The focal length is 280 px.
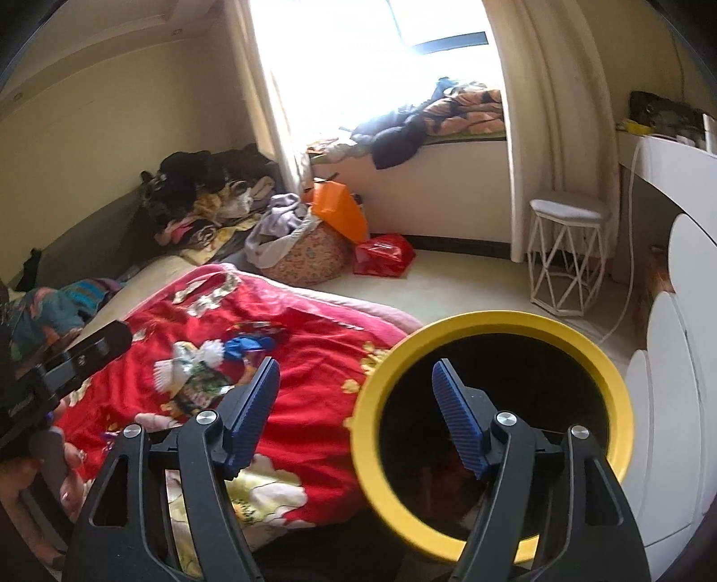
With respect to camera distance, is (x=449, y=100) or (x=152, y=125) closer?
(x=449, y=100)

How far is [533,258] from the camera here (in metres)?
1.050

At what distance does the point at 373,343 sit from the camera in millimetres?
349

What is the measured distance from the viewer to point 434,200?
144.3cm

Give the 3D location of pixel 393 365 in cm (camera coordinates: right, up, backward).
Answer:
(3.7, -7.2, -27.3)

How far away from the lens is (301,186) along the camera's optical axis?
1838 mm

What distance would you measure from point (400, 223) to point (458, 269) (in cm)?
49.1

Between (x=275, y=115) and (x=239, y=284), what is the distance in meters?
1.555

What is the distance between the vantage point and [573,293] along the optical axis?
0.916m

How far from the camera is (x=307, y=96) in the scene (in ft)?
5.637

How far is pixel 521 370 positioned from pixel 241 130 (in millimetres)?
2818

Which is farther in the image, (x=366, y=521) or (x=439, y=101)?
(x=439, y=101)

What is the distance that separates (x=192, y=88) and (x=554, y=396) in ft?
10.643

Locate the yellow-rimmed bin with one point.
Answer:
(372,372)

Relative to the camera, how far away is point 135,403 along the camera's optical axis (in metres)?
0.303

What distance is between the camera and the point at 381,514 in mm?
145

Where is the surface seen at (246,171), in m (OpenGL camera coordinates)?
(-0.782, 0.875, -1.704)
